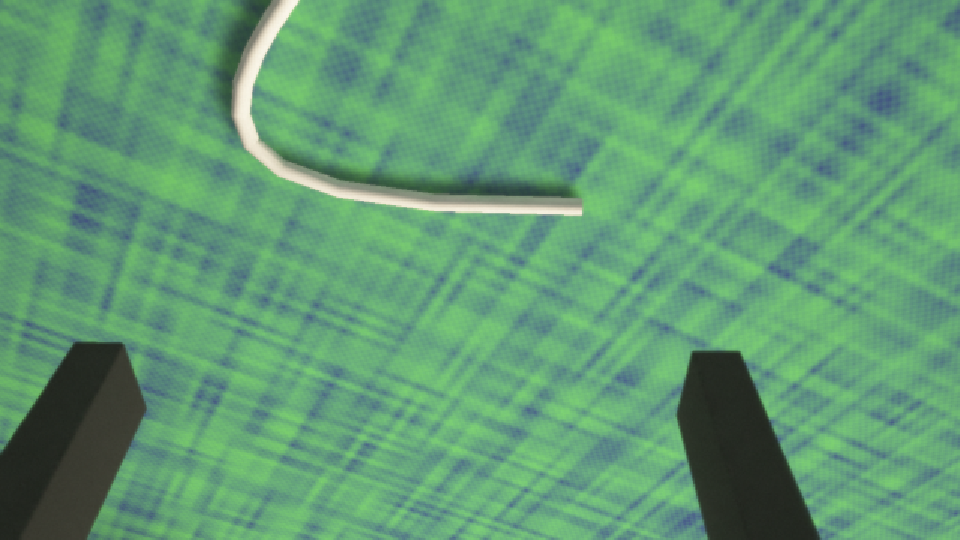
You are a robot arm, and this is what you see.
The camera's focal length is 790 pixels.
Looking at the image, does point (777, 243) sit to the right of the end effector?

Yes.

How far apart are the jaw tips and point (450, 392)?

14.3 cm.

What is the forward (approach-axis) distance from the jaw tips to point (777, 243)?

9.2 cm.

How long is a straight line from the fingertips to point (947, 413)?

21.8 cm.

